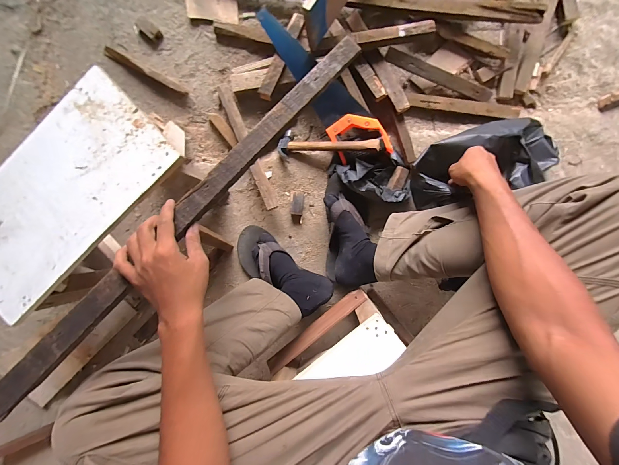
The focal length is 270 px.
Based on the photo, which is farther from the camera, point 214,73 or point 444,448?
point 214,73

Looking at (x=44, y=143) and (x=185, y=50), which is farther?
(x=185, y=50)

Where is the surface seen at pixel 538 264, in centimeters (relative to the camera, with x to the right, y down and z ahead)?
(26.4, 3.7, 31.1)

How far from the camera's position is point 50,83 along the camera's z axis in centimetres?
72.9

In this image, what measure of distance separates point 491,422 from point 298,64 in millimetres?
741

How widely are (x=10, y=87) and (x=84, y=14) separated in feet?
0.891

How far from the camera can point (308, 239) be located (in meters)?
0.701

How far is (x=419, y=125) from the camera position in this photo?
67.3 centimetres

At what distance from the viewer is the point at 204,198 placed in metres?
0.380

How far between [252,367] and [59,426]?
1.442 feet

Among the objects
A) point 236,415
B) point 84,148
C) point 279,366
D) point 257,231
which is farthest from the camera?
point 257,231

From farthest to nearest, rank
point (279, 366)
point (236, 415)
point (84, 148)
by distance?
point (279, 366), point (84, 148), point (236, 415)

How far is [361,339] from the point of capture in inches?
19.39

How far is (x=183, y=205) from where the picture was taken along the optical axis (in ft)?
1.235

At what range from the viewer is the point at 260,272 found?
0.663 metres

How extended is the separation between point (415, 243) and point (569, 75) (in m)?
0.591

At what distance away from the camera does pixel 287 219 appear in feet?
2.305

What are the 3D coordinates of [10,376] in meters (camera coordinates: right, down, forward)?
(-0.355, 0.170, 0.319)

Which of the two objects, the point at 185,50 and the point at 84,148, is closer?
the point at 84,148

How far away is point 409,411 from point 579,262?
0.940 ft

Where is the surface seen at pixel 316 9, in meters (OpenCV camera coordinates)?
(0.013, -0.440, 0.532)

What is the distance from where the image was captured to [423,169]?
570 millimetres

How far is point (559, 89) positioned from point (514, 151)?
24.1 centimetres
